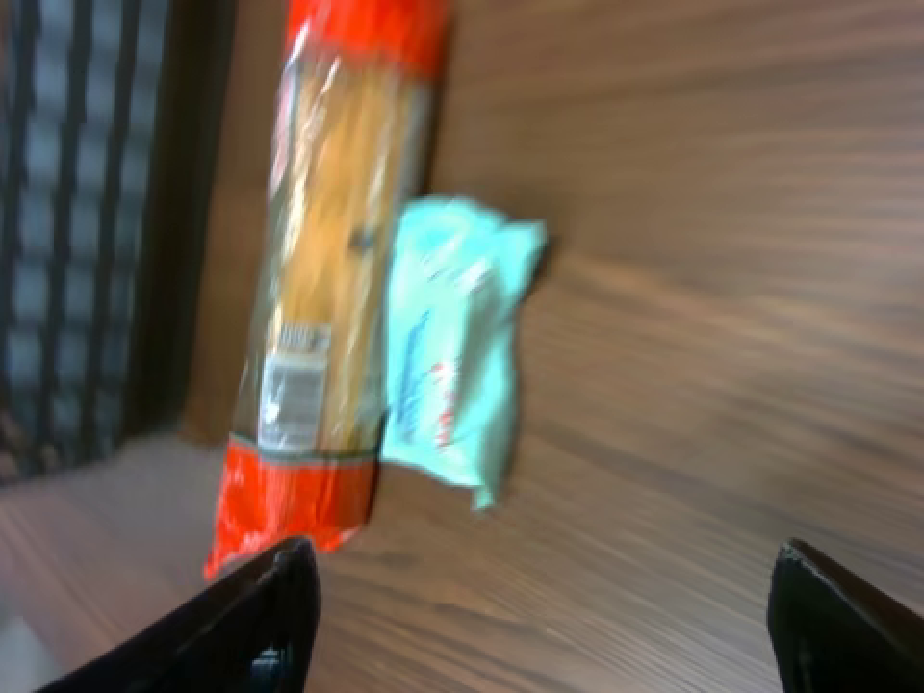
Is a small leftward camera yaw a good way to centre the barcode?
Yes.

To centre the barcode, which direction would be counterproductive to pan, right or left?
Right.

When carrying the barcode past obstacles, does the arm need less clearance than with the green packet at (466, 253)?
Yes.

